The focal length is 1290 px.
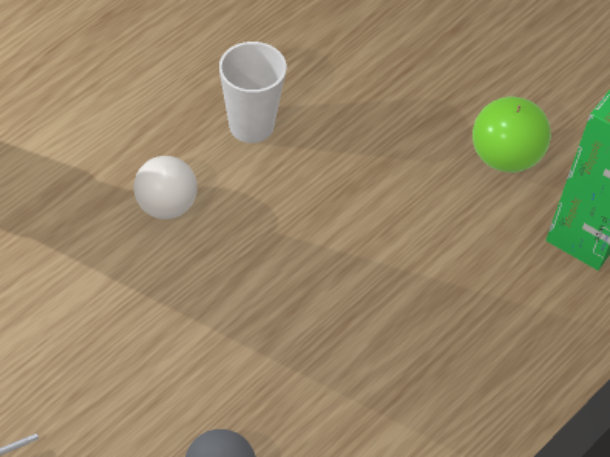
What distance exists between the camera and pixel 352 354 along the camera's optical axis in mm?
1282

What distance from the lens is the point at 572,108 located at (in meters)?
1.476

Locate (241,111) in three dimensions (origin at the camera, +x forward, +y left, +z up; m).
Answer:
(1.378, 0.068, 0.125)

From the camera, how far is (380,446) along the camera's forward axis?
1226mm

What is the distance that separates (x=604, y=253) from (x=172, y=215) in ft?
1.442

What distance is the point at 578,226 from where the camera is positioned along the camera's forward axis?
1321 mm

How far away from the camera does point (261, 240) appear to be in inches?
53.35

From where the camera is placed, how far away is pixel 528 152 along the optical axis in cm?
136.9

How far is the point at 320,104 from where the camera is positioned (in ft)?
4.806

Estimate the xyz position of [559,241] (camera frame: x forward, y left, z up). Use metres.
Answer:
(1.356, -0.261, -0.013)

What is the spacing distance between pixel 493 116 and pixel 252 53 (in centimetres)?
26.4

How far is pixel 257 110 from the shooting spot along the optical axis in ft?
4.505

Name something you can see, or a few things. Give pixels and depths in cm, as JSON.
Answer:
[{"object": "ball", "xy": [166, 187], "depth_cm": 131.4}, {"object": "cup", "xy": [252, 73], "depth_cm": 141.3}]
